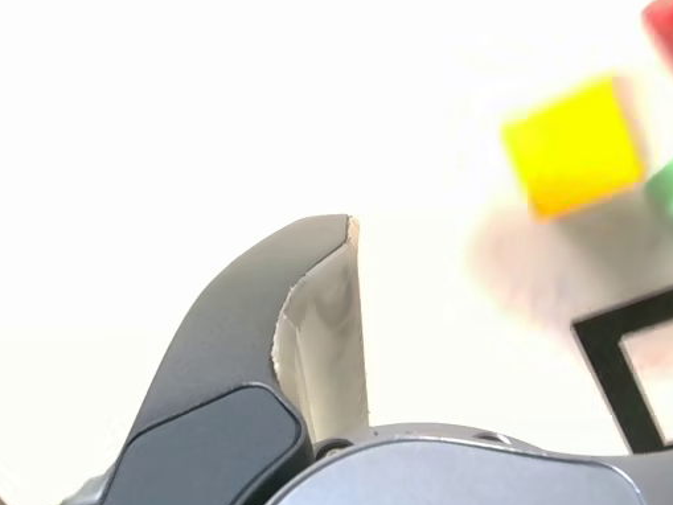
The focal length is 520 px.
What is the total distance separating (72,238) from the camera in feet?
1.005

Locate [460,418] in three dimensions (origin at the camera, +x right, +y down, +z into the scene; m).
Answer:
(0.071, 0.094, 0.288)

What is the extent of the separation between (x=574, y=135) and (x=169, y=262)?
217 mm

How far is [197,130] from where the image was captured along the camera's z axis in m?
0.260

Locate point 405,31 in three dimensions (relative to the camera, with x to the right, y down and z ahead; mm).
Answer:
(29, -93, 219)

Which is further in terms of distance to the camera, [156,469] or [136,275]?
[136,275]

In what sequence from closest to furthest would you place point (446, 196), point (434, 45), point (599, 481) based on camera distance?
point (599, 481), point (434, 45), point (446, 196)

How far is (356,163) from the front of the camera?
246mm

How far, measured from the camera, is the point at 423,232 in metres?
0.251

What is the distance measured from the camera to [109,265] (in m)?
0.308

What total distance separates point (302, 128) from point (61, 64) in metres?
0.129

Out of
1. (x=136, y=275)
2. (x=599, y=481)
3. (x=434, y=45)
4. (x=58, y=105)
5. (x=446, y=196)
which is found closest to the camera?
(x=599, y=481)

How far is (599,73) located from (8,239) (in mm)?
333

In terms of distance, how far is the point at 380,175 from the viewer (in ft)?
0.805

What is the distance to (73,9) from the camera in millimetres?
253

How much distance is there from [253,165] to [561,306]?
0.167 meters

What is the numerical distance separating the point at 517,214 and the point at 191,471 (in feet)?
0.672

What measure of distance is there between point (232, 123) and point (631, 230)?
0.631ft

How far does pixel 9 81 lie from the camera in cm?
27.6

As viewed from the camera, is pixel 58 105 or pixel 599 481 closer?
pixel 599 481

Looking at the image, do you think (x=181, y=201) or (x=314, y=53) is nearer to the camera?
(x=314, y=53)

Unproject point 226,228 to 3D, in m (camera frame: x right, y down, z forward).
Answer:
(-0.058, -0.013, 0.278)

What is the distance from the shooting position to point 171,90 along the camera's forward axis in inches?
10.07
